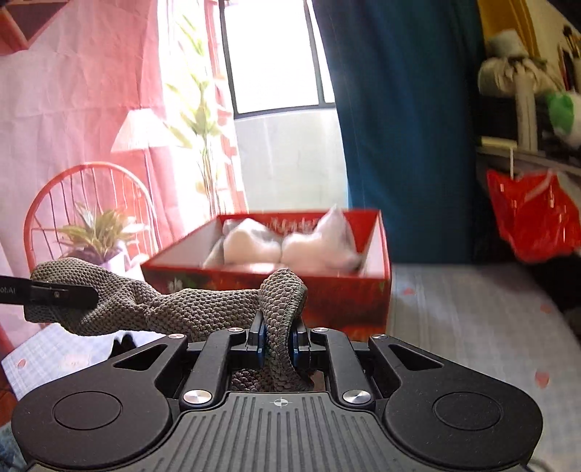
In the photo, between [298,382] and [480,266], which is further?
[480,266]

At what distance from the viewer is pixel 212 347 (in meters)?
0.081

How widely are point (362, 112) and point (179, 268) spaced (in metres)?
0.431

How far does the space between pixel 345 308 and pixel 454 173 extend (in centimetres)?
36.1

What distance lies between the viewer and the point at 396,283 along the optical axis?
0.455 m

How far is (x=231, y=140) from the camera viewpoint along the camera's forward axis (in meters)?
1.052

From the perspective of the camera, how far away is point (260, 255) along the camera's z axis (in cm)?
42.6

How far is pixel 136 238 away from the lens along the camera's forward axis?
2.249 feet

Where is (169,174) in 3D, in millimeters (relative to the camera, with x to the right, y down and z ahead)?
(-336, -248, 773)

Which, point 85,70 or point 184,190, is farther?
point 184,190

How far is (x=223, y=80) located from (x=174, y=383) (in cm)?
117.9

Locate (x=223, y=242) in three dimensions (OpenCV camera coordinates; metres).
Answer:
(-0.098, -0.022, 0.485)

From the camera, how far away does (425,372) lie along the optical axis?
0.201 feet

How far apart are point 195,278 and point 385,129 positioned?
42.4 cm

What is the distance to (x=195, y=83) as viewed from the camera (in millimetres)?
808

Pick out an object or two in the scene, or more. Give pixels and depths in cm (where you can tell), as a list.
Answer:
- red wire chair (84, 196)
- potted plant (97, 232): 56.6 cm
- knitted garment (181, 309): 14.8 cm

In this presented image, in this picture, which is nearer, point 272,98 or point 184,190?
point 184,190

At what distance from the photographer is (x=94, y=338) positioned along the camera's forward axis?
0.383 metres
